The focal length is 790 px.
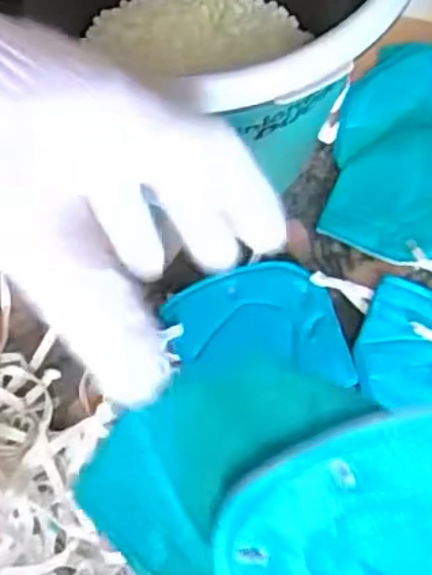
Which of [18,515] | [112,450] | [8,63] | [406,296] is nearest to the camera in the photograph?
[8,63]

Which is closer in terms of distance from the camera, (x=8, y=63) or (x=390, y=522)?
(x=8, y=63)

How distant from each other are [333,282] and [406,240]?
60 millimetres

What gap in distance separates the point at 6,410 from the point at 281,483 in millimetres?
307

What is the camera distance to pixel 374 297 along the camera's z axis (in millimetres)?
564

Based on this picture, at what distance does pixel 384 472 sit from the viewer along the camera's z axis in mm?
294

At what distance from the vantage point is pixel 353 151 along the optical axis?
23.64 inches

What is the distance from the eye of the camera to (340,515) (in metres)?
0.302

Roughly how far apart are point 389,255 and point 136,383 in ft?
1.222

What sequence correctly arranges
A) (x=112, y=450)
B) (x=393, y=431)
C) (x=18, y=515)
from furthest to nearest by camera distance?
(x=18, y=515) → (x=112, y=450) → (x=393, y=431)

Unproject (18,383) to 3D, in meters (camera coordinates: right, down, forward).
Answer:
(-0.138, 0.066, 0.564)

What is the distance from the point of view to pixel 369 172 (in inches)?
23.17

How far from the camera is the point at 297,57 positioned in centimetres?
33.7

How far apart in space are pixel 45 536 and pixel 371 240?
294 mm

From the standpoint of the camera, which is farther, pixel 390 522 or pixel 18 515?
pixel 18 515

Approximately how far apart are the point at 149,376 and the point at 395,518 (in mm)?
125

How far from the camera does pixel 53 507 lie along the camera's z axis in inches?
20.50

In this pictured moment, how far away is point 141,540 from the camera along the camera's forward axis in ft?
1.112

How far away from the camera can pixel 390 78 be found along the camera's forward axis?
601 millimetres

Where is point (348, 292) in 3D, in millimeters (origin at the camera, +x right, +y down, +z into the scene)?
(95, 3, 571)

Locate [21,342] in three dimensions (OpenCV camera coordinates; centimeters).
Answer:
(-14.0, 3.9, 57.7)

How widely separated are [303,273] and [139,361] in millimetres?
359

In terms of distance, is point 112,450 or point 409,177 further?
point 409,177
